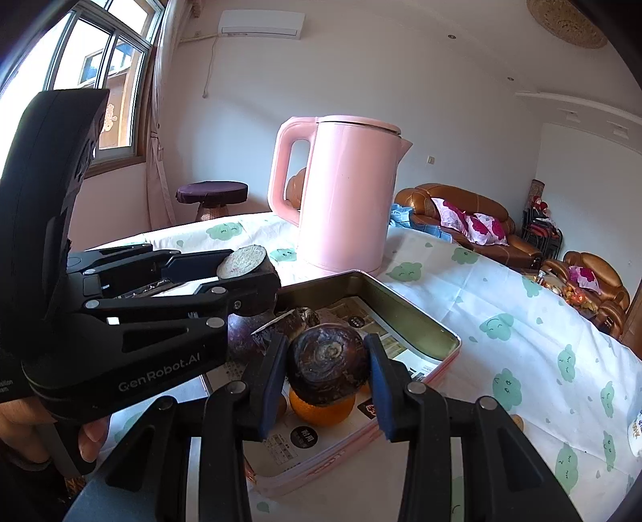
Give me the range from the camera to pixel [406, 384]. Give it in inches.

3.1 inches

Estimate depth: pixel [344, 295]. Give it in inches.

11.7 inches

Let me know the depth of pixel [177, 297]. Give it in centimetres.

9.2 centimetres

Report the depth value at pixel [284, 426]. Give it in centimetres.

15.2 centimetres

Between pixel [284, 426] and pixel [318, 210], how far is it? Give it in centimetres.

27.2 centimetres

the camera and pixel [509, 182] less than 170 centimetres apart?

No

